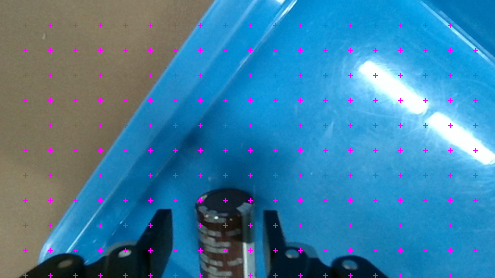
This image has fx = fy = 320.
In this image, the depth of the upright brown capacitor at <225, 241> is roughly 0.146 m.
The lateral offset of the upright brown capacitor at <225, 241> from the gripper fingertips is 0.005 m to the right.
